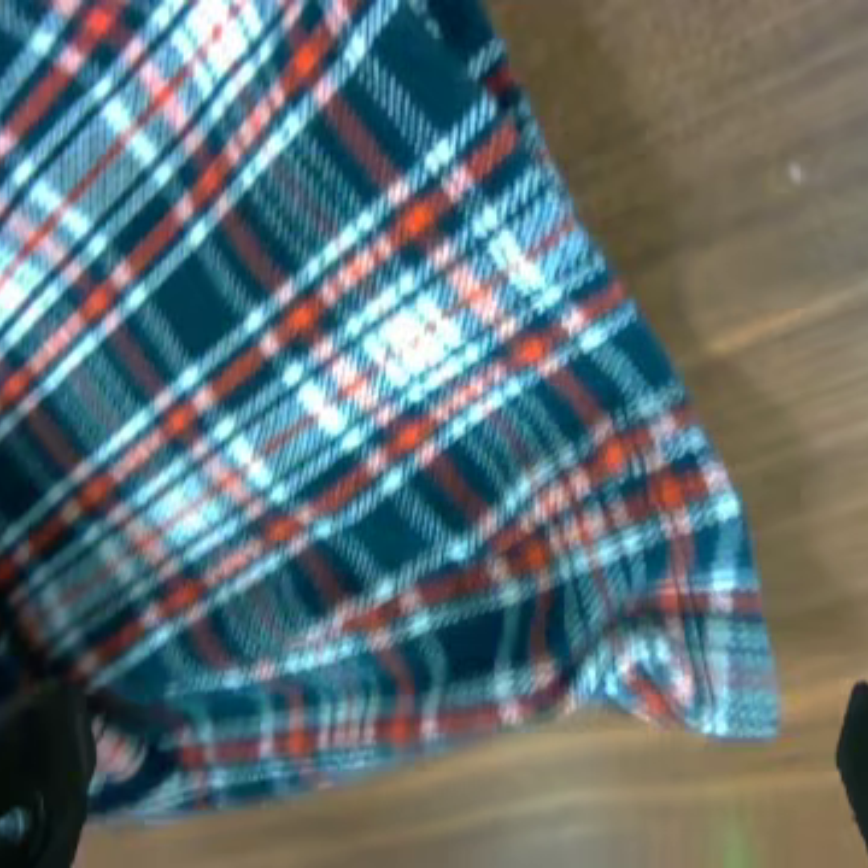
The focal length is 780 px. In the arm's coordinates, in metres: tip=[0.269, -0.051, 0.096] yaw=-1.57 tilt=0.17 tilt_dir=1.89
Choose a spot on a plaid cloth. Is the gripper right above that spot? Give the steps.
Plaid cloth: pixel (189, 338)
Where the gripper would land: (554, 393)
Error right in the picture ≈ -0.088 m
Error up in the picture ≈ 0.008 m
Picture right, in the arm's axes = (cos(yaw), sin(yaw)) = (cos(-1.57), sin(-1.57)) = (0.001, -1.000)
Picture up, in the arm's axes = (-sin(yaw), cos(yaw)) = (1.000, 0.001)
Move = error right * picture right + error up * picture up = -0.088 * (0.001, -1.000) + 0.008 * (1.000, 0.001) = (0.008, 0.088) m
New position = tip + move = (0.269, -0.051) + (0.008, 0.088) = (0.277, 0.037) m
Distance to move = sqrt(0.008^2 + 0.088^2) = 0.088 m
Lined up (within 0.02 m)? 0.088 >= 0.02, so no
